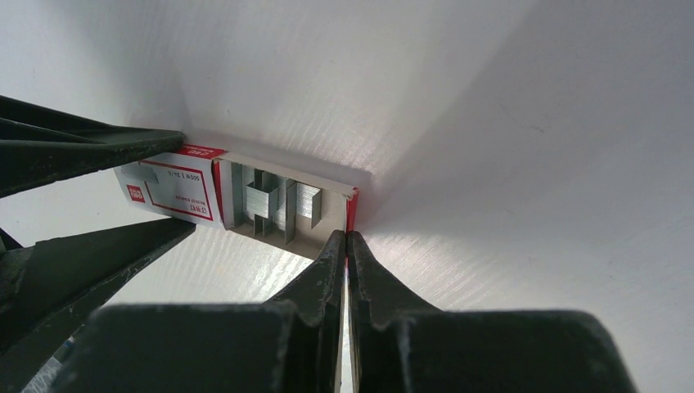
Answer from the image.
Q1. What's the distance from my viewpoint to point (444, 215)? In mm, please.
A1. 136

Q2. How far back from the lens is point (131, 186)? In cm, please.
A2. 18.0

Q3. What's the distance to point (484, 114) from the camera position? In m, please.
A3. 0.114

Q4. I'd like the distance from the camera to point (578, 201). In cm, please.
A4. 11.5

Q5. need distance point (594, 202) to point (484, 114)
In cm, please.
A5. 4.6

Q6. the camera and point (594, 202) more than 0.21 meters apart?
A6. no

